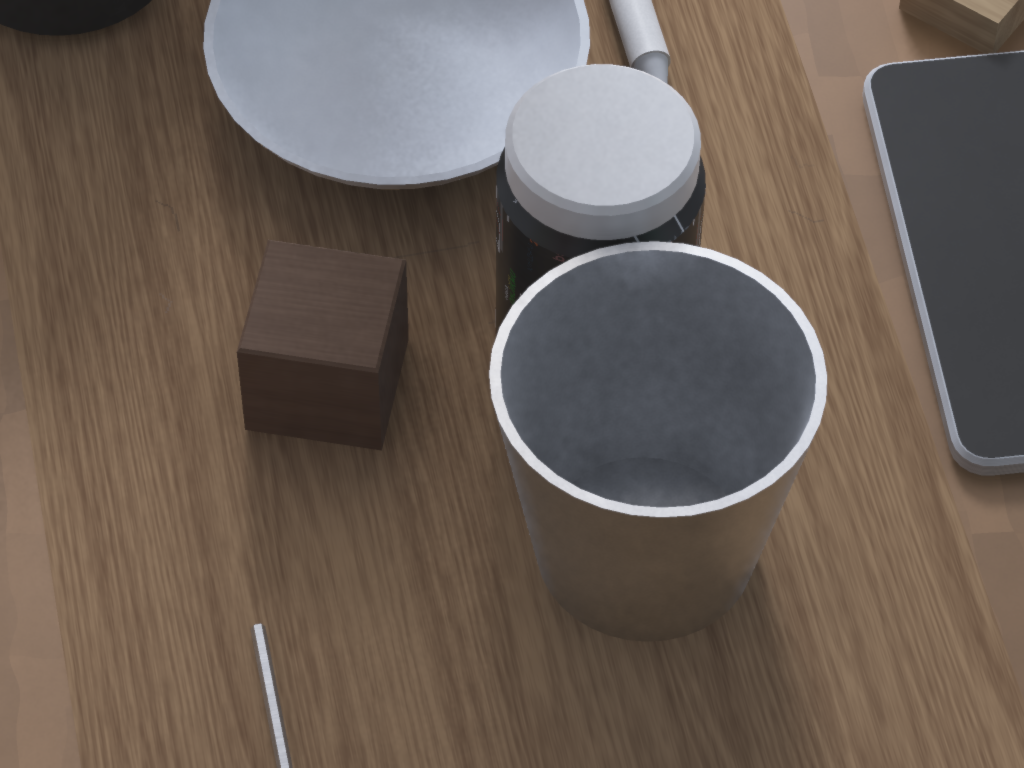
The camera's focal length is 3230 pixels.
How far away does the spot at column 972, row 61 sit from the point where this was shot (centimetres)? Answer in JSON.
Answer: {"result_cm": 105.1}
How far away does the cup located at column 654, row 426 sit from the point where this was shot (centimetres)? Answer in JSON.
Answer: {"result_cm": 95.5}
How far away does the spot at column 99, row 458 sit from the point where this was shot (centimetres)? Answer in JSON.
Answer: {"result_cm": 96.8}
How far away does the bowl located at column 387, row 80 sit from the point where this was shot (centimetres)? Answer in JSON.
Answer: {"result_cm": 104.9}
